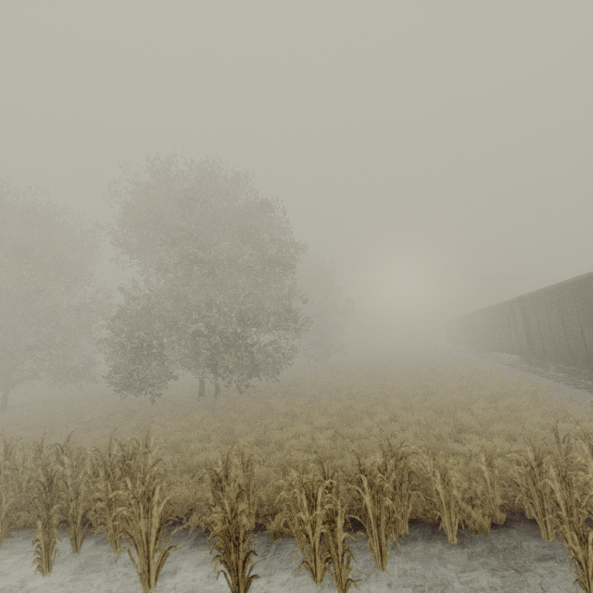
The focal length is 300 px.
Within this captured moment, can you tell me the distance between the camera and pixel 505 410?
1119 cm

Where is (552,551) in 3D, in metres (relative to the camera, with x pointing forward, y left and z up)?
(5.12, -4.43, -4.41)

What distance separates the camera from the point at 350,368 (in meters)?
33.1

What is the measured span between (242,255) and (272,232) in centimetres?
673

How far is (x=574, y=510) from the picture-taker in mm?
4863

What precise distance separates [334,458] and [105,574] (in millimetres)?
5844

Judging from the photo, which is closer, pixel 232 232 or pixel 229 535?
pixel 229 535

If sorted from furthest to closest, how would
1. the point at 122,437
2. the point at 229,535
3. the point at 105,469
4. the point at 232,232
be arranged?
1. the point at 232,232
2. the point at 122,437
3. the point at 105,469
4. the point at 229,535

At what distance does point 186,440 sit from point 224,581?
22.3ft

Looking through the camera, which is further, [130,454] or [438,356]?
[438,356]

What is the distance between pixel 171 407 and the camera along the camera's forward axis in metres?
18.0

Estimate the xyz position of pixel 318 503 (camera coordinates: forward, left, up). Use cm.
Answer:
(486, -36, -339)

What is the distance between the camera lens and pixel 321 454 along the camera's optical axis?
9297mm

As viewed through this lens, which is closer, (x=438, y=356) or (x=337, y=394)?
(x=337, y=394)

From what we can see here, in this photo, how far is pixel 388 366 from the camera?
3362 cm

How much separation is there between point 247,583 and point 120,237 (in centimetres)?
2332

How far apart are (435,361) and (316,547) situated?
3313 cm

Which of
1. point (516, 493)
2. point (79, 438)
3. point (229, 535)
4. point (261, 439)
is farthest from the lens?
point (79, 438)

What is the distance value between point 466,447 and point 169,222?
20.6 meters

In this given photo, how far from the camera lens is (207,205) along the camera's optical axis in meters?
18.1

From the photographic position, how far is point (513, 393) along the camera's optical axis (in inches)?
564

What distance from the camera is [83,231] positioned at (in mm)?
28297

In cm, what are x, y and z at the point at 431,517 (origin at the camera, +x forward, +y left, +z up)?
(625, -284, -466)
